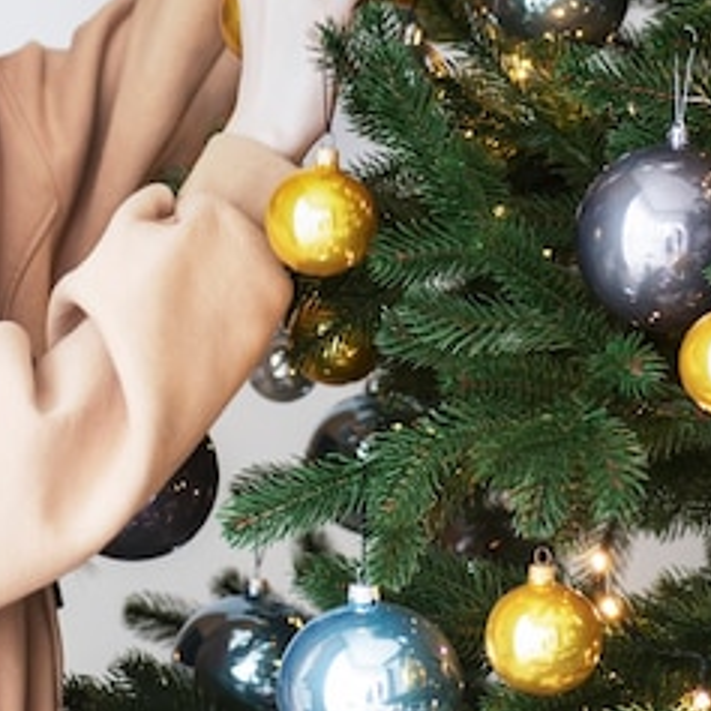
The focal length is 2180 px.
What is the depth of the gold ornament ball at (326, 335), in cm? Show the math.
Endpoints: (319, 296), (319, 385)
True size ≈ 4.7 cm
Size in pixels = 385 - 296 = 89 px
Depth = focal length * true size / size in pixels = 2180 * 4.7 / 89 = 115.1 cm
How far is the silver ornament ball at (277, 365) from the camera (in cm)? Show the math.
Endpoints: (273, 340), (306, 396)
True size ≈ 4.2 cm
Size in pixels = sqrt((306 - 273)^2 + (396 - 340)^2) = 65 px
Depth = focal length * true size / size in pixels = 2180 * 4.2 / 65 = 140.9 cm
